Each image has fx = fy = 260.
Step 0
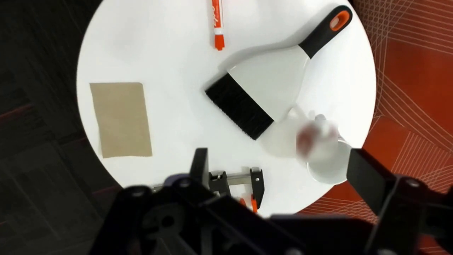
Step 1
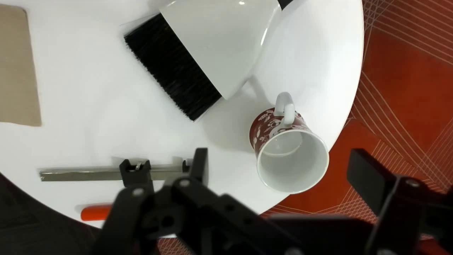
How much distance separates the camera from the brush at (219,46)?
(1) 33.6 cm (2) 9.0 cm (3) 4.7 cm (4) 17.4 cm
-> 1
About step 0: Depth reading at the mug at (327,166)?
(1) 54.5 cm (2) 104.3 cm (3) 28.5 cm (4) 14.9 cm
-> 1
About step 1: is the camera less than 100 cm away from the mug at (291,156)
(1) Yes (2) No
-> 1
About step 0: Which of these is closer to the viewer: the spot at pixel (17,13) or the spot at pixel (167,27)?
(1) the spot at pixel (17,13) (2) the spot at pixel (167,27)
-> 2
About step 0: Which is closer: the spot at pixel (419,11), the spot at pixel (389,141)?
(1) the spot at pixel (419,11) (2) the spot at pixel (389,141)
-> 1
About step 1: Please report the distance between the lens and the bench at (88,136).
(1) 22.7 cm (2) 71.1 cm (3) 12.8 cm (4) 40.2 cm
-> 4
